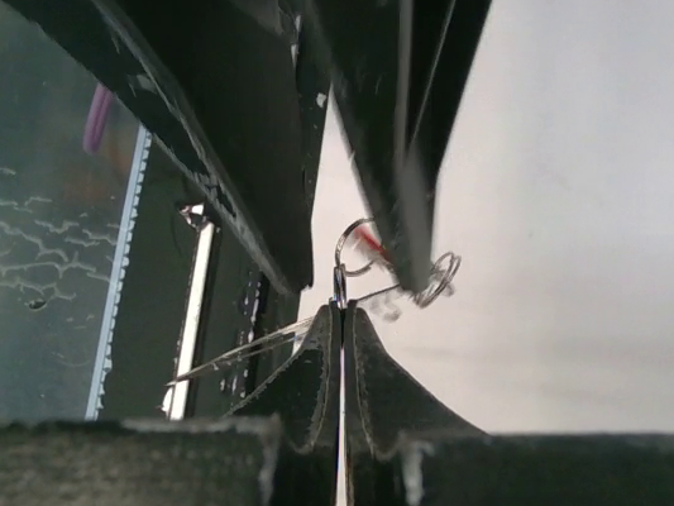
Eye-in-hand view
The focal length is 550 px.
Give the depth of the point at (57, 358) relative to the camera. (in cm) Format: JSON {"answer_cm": 46.1}
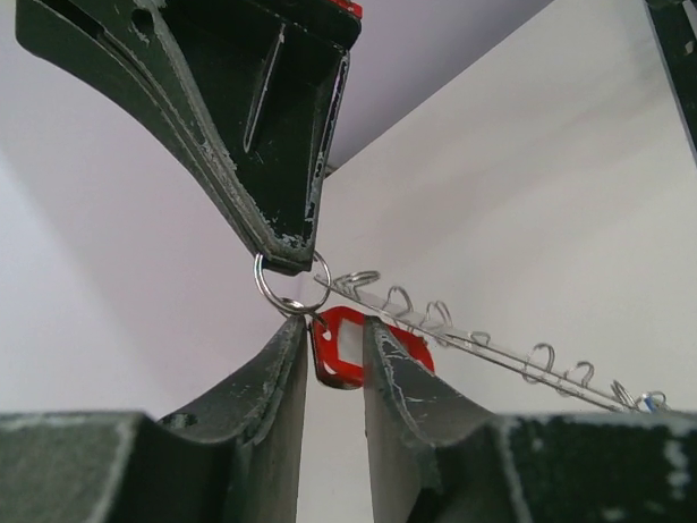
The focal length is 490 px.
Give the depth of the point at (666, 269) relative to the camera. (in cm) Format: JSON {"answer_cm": 44.6}
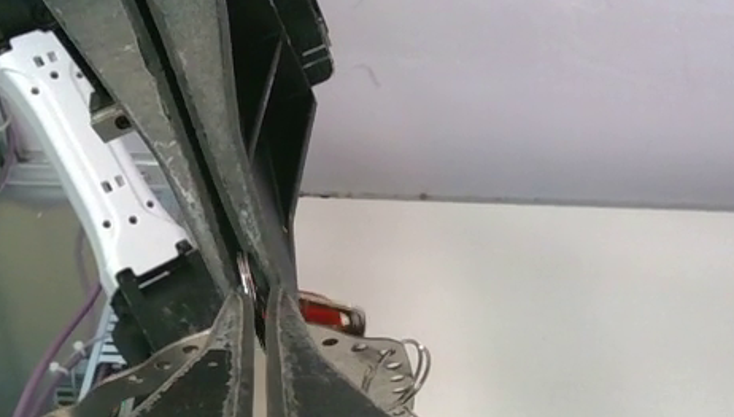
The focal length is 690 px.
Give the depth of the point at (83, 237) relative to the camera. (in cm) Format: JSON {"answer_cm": 67.4}
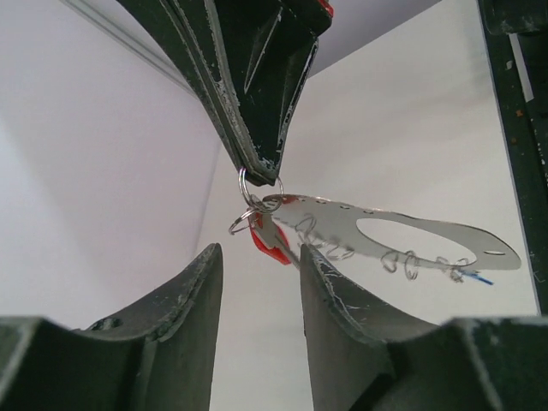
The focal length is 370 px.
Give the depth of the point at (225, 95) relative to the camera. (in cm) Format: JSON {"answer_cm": 14.7}
